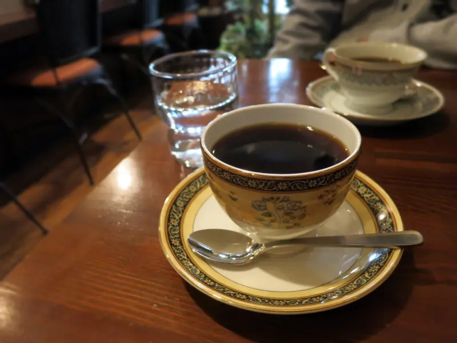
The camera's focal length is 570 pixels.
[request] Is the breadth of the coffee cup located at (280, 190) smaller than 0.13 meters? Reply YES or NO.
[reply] YES.
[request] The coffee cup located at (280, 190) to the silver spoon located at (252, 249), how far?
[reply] Roughly 0.052 meters in a straight line.
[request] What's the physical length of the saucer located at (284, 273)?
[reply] Probably 0.141 meters.
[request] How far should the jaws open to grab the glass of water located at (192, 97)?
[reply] 0.073 meters, roughly.
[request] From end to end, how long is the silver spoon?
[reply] I'd guess 0.141 meters.
